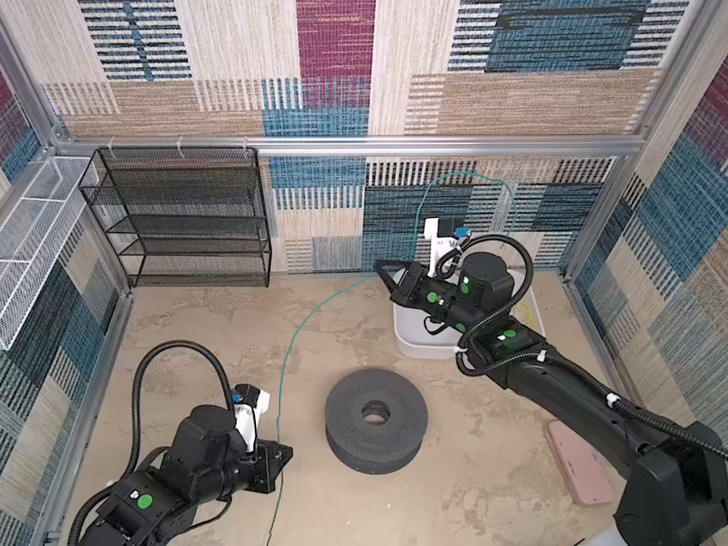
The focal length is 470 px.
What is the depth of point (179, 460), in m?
0.542
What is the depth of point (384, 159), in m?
1.032
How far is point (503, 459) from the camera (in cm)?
91.2
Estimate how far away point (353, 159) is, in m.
1.030
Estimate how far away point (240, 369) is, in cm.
105.2
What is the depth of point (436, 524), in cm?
84.0
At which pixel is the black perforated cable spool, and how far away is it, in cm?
(391, 446), 86.1 cm
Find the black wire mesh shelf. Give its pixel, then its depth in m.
(170, 217), 1.127 m
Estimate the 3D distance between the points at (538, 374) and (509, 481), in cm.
41.1
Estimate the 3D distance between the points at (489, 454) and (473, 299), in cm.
43.8
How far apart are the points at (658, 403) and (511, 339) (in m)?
0.574
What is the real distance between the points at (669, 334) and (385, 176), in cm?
67.2
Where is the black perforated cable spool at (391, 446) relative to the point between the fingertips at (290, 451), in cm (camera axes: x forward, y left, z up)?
12.8, -17.5, -2.6
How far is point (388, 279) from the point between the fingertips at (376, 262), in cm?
4.3
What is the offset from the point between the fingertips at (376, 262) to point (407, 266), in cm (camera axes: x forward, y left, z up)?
-5.4, -4.3, -1.2
